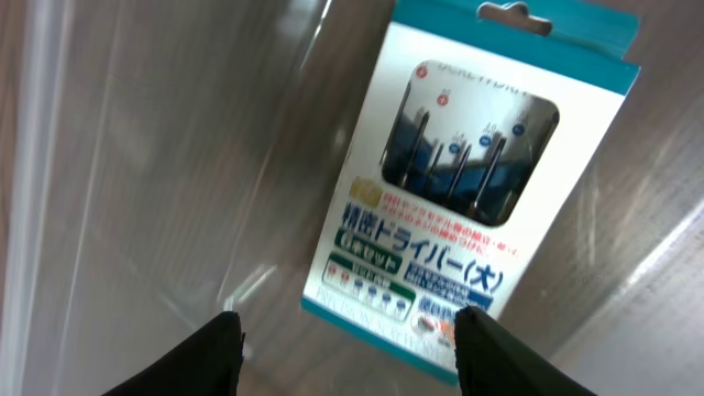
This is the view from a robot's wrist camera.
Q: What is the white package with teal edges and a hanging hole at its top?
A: A boxed precision screwdriver set
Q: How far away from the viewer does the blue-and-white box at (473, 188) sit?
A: 0.115 m
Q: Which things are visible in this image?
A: A retail package, a transparent plastic-like object, two dark gripper fingers and a shiny surface
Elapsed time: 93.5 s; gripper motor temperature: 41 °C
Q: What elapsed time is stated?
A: 93.5 s
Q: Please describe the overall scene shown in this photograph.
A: A retail package with Japanese text and a clear window lies at an angle on a shiny, brownish-grey surface. A transparent plastic-like object occupies the left side of the view. Two dark gripper fingers extend into the frame from the bottom edge.
